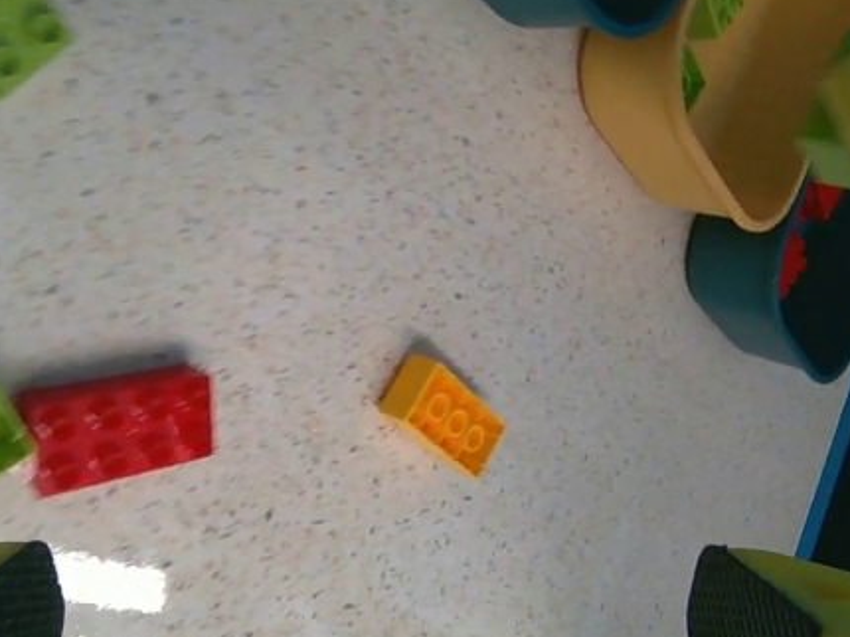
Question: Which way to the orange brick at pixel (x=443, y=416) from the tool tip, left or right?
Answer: Right

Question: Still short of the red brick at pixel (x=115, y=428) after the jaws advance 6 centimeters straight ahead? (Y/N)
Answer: Y

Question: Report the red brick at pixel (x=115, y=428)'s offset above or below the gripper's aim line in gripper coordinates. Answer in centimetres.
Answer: Down by 8.1 centimeters

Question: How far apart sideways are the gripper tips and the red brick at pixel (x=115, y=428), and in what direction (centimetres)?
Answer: Left by 8.6 centimeters

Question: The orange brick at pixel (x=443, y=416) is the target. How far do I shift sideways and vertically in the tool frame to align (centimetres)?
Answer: Right by 3.1 centimeters and down by 13.6 centimeters

